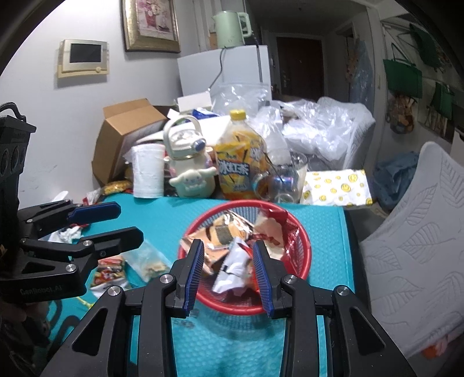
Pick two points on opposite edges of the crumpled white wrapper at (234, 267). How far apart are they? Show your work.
Real span ≈ 3.5 cm
Endpoints: (222, 263), (248, 273)
Span in pixels = sqrt((248 - 222)^2 + (273 - 263)^2) = 28 px
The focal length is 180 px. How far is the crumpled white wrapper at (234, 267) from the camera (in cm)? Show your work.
Distance from the camera = focal length * real span / span in pixels = 180 * 3.5 / 28 = 22.5 cm
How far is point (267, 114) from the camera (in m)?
0.364
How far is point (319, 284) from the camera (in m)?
0.217
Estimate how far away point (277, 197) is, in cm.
35.3
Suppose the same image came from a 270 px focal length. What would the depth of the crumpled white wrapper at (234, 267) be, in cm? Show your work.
Distance from the camera = focal length * real span / span in pixels = 270 * 3.5 / 28 = 33.8 cm
